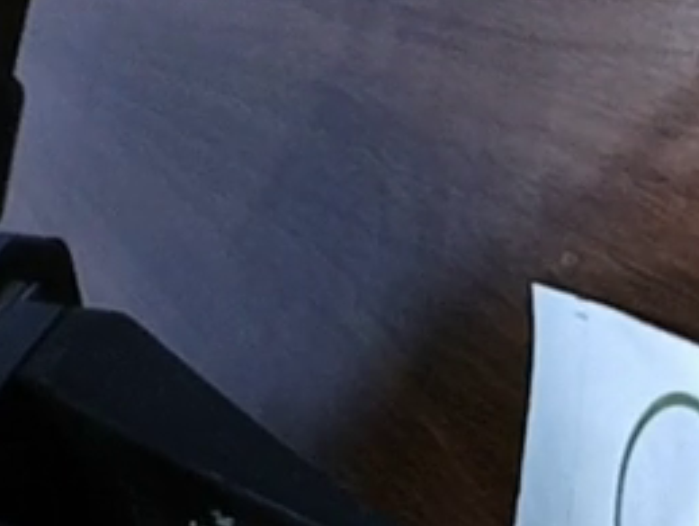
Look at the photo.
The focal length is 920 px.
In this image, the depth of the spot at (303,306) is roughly 173 millimetres.
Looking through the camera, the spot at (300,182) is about 176 millimetres away.
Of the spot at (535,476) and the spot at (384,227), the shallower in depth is the spot at (535,476).
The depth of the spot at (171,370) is 126 millimetres.
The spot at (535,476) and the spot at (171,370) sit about 53 millimetres from each other.
